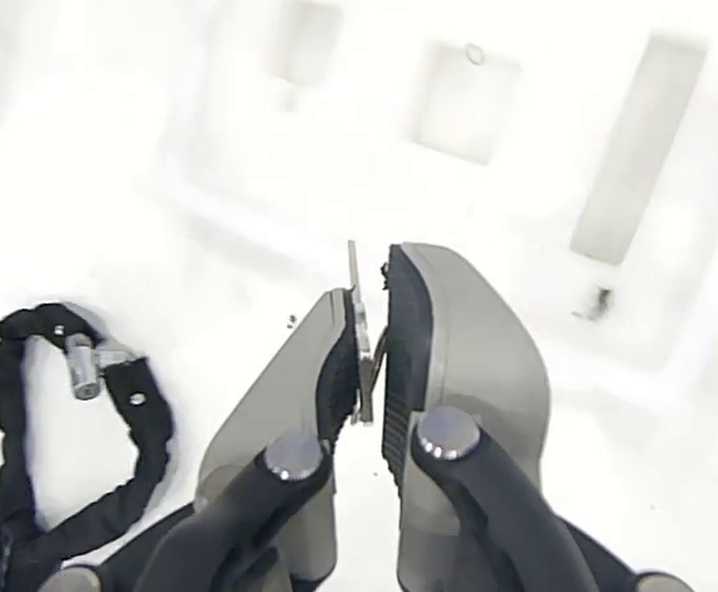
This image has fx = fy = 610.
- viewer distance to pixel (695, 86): 24.1 cm.
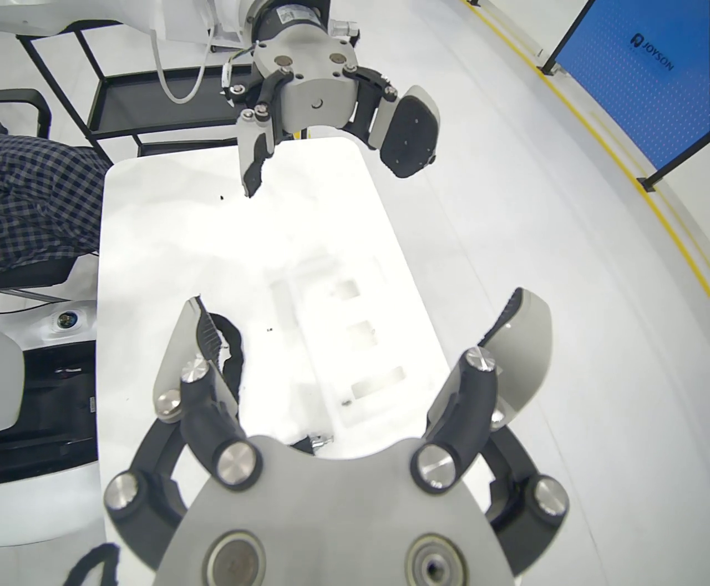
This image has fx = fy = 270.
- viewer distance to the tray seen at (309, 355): 47.5 cm.
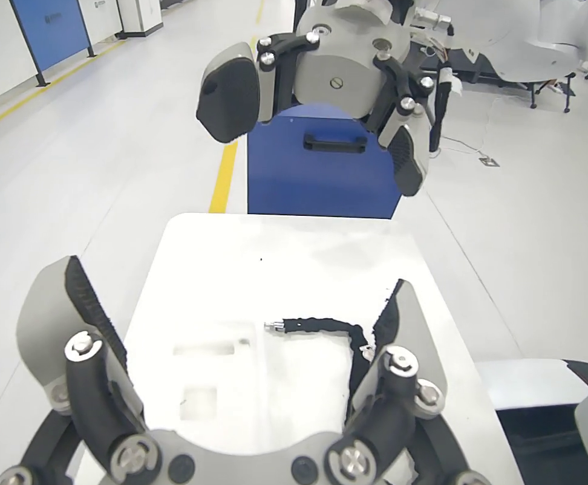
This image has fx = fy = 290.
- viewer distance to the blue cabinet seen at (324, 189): 78.9 cm.
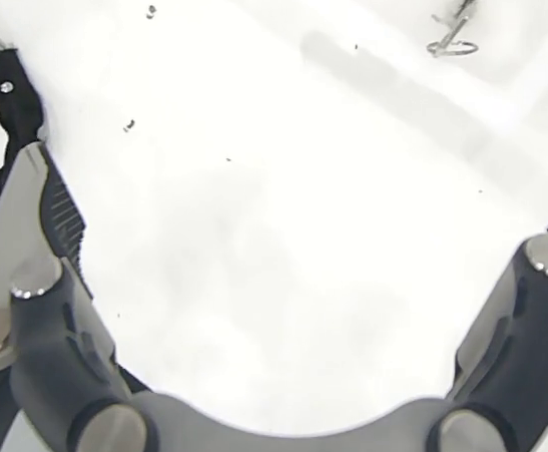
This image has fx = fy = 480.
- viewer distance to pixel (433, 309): 30.1 cm.
